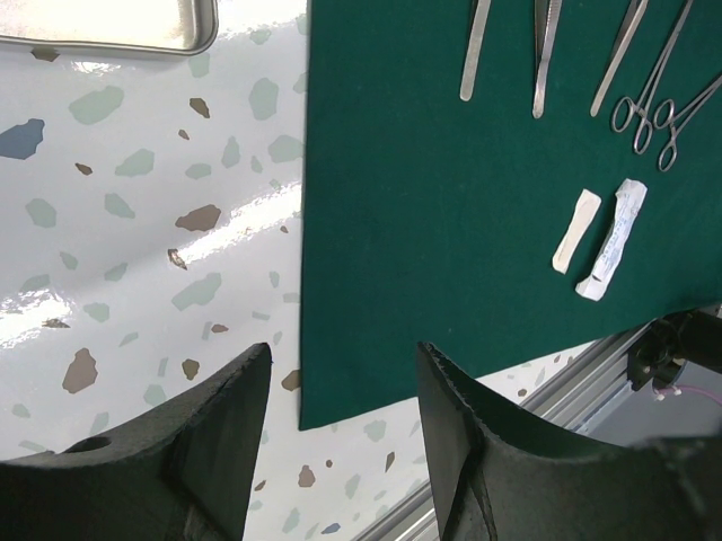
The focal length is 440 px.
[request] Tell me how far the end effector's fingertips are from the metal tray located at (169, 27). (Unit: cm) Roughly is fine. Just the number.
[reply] 15
